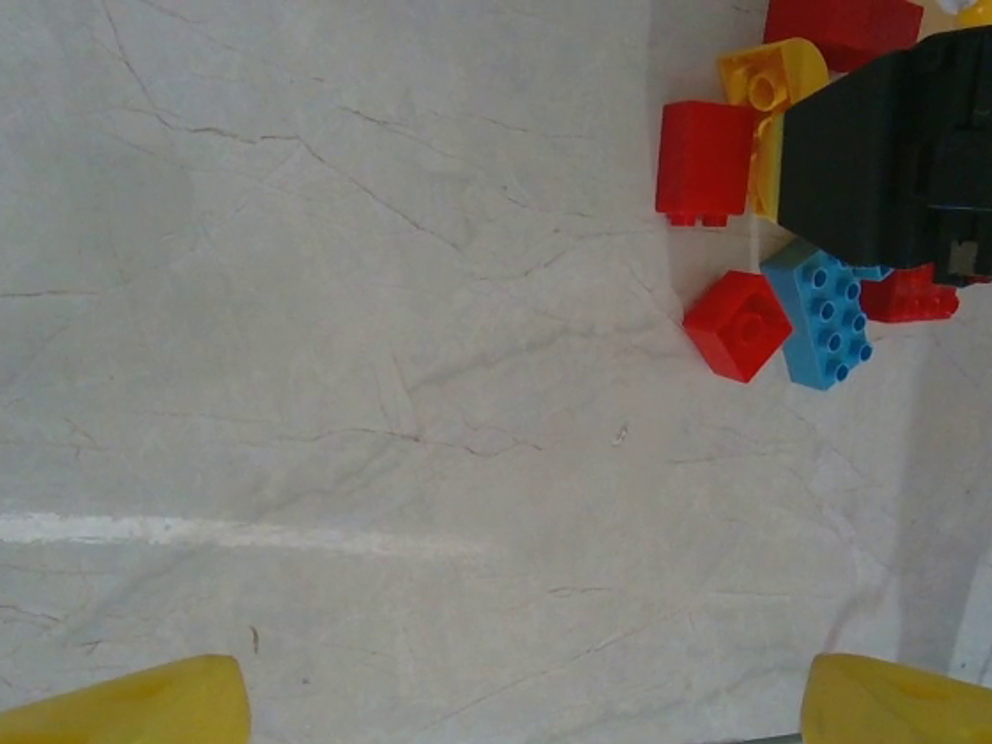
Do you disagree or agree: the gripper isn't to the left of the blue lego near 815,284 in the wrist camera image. Disagree
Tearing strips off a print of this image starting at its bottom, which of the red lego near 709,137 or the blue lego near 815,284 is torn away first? The blue lego
